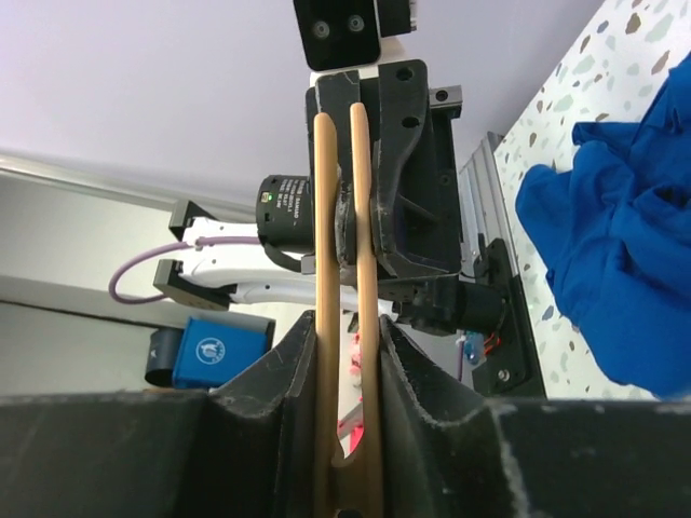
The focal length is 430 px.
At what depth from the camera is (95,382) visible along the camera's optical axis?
2540 millimetres

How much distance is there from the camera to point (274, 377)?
8.6 cm

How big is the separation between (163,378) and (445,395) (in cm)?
268.6

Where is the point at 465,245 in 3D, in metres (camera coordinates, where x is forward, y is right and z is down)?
(0.675, 0.177, -0.032)

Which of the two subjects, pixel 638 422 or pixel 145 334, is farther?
pixel 145 334

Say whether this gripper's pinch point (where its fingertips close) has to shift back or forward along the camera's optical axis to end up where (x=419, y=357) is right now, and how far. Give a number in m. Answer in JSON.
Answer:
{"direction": "back", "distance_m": 0.049}

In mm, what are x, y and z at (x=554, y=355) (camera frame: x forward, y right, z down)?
(445, 211, 95)

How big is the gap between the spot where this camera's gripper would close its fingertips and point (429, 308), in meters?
0.342

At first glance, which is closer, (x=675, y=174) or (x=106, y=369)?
(x=675, y=174)

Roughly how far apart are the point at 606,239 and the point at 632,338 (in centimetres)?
10.4

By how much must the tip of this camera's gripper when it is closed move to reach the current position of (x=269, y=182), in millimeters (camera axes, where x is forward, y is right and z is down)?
(145, -57, -75)

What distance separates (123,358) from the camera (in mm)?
2658

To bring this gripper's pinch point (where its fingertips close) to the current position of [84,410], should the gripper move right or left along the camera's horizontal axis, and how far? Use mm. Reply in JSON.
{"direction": "left", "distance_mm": 20}

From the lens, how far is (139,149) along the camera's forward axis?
0.720 m

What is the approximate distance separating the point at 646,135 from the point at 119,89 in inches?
26.45

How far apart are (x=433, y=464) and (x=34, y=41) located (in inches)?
29.79

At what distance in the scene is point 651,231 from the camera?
280 mm

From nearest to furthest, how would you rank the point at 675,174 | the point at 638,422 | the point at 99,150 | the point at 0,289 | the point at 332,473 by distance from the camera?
the point at 638,422 < the point at 332,473 < the point at 675,174 < the point at 99,150 < the point at 0,289

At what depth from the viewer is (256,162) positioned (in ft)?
2.412

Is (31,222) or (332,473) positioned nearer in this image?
(332,473)

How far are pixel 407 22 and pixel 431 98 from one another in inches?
1.75

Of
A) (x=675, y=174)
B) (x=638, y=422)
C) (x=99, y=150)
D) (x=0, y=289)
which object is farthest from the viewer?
(x=0, y=289)

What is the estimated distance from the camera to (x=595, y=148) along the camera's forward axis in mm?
374

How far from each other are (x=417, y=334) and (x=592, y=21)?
1.682 ft

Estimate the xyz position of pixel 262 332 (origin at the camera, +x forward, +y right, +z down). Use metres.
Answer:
(2.621, -0.563, 0.415)

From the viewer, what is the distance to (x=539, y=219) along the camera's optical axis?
1.565 ft

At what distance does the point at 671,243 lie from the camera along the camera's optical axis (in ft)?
0.870
